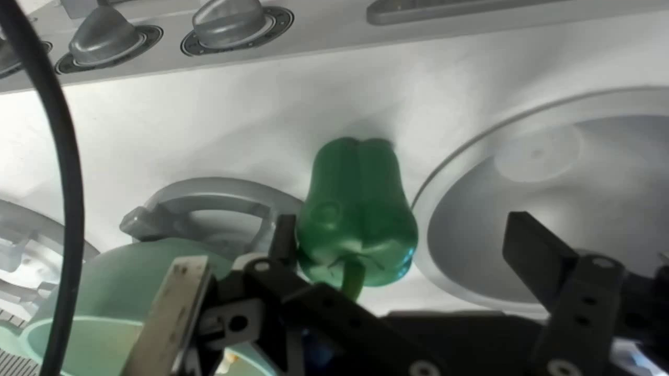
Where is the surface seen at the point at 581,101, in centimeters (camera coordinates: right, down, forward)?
(9.6, -3.4, 14.8)

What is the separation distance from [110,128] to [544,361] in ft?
0.650

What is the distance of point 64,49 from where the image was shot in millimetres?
226

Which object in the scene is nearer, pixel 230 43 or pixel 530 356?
pixel 530 356

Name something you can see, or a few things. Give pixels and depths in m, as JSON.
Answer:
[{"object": "green pepper", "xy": [355, 193], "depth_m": 0.143}]

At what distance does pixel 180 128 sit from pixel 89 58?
0.209 ft

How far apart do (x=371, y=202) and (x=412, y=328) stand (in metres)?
0.058

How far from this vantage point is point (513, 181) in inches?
7.66

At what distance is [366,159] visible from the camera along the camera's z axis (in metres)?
0.160

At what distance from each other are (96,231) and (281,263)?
18.7cm

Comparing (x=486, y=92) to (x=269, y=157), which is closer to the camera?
(x=486, y=92)

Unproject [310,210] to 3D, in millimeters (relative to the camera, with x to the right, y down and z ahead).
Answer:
(-8, 8, 141)

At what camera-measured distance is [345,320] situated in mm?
85

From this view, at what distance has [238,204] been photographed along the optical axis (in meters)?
0.197

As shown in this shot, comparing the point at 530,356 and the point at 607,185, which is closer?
the point at 530,356

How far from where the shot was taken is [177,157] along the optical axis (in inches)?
7.69

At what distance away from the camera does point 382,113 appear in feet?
0.539

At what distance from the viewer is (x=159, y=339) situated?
0.085m
